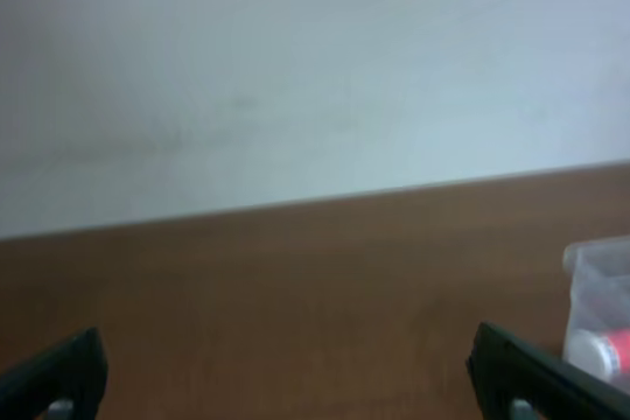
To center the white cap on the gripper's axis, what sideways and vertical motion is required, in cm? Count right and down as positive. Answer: 21.4, 13.6
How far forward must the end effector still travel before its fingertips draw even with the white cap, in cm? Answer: 12.7
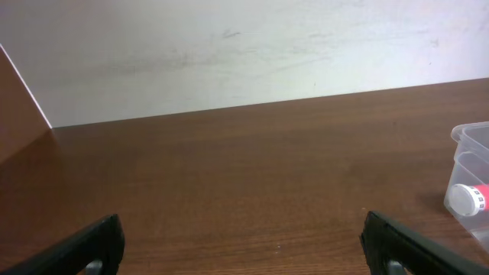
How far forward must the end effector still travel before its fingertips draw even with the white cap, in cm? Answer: 13.5
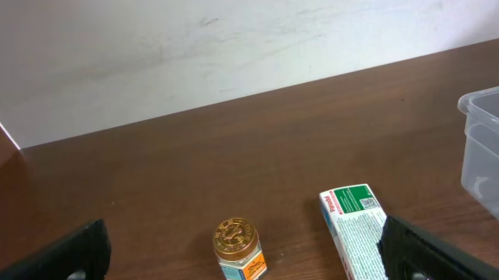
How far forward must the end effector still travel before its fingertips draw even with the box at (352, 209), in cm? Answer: 13.7
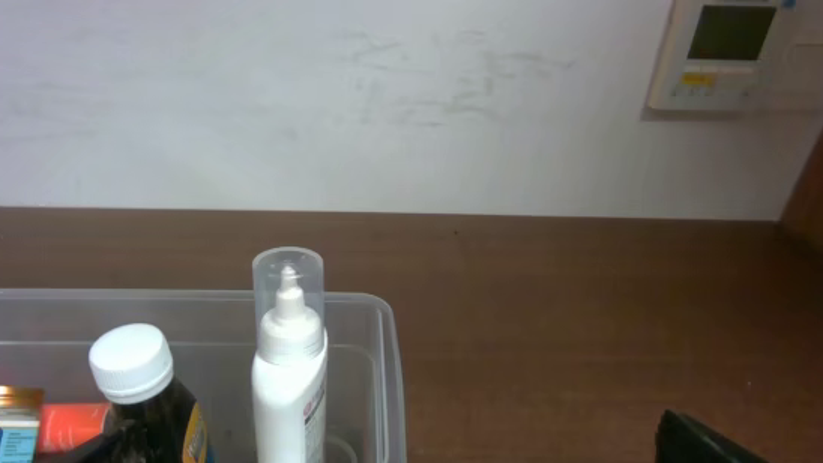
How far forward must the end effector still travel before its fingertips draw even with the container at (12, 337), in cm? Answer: 16.1
